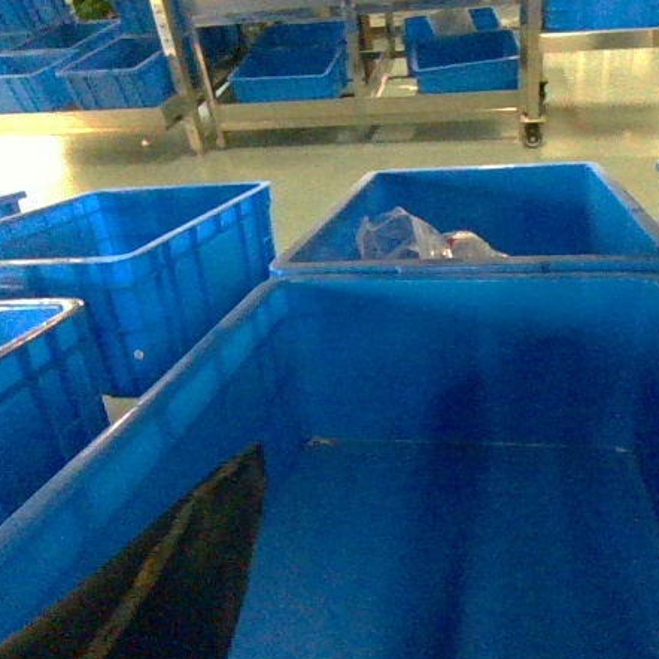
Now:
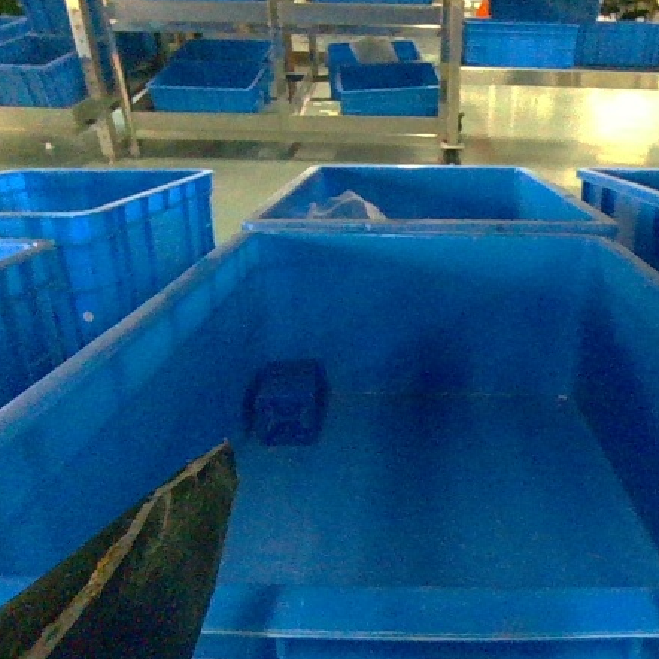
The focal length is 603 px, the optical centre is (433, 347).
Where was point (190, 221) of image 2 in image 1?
[246, 239]
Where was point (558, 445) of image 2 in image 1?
[608, 517]
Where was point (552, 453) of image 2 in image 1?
[600, 529]
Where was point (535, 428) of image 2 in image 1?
[584, 494]
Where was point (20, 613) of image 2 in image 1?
on the gripper
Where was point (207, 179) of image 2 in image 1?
[266, 192]
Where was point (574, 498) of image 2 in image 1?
[619, 593]
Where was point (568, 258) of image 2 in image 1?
[624, 302]
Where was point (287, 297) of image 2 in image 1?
[317, 347]
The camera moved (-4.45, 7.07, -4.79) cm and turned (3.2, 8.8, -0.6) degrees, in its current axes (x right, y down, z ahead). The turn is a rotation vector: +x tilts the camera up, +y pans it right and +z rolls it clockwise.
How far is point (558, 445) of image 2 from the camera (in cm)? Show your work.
Same point in image 1: (608, 517)
Lens distortion: small
With the camera's turn undone = (608, 517) rotated by (-3.2, -8.8, 0.6) degrees = (511, 549)
Shift in y = 549 - 445 = 104 px
Pixels from centre = 549 - 347 = 202 px
Depth = (focal length · move down - pixels from centre · move ahead) / shift = (603 · 7.07 - 202 · (-4.79)) / 104 = (4263.21 - (-967.58)) / 104 = 5230.79 / 104 = 50.3 cm
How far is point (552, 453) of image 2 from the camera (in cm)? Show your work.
Same point in image 1: (600, 529)
Lens distortion: small
With the camera's turn undone = (600, 529) rotated by (-3.2, -8.8, 0.6) degrees = (504, 562)
Shift in y = 562 - 453 = 109 px
Pixels from centre = 562 - 347 = 215 px
Depth = (focal length · move down - pixels from centre · move ahead) / shift = (603 · 7.07 - 215 · (-4.79)) / 109 = (4263.21 - (-1029.85)) / 109 = 5293.06 / 109 = 48.6 cm
